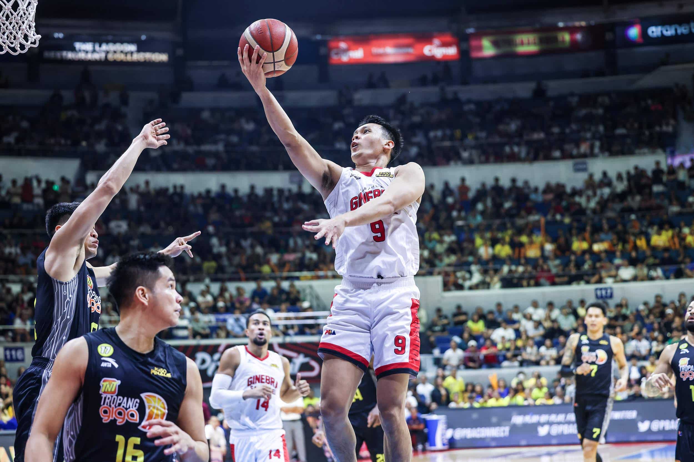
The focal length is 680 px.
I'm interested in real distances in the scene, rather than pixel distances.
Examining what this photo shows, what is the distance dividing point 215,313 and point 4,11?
14466 mm

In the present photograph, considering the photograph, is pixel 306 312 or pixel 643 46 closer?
pixel 306 312

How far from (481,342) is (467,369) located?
1406 millimetres

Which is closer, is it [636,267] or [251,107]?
[636,267]

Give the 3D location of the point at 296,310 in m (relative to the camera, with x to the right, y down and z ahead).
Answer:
(-1.49, 2.35, 20.06)

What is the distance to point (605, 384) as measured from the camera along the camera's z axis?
9.95m

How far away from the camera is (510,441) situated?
15.9 metres

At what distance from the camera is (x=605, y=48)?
30672 mm

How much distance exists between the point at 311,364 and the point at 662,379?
464 inches

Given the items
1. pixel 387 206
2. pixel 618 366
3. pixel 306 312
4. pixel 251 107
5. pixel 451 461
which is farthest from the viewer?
pixel 251 107

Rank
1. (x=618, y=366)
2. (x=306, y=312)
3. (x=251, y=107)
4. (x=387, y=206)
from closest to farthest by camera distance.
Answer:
(x=387, y=206)
(x=618, y=366)
(x=306, y=312)
(x=251, y=107)

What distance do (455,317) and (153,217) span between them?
37.5 feet

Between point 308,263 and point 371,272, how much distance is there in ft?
59.7

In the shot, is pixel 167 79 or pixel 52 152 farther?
pixel 167 79

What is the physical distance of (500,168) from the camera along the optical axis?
27516 mm

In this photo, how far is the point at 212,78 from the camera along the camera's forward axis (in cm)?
3166

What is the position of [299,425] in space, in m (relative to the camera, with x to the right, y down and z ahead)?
(-0.99, 4.04, 14.12)

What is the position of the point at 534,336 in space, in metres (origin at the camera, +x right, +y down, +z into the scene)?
(5.48, 3.08, 19.88)

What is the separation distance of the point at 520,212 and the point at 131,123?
657 inches

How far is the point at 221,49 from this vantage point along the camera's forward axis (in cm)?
3128

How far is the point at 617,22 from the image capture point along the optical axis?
99.7ft

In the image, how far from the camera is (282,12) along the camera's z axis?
31234 millimetres

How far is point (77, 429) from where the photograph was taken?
3.35m
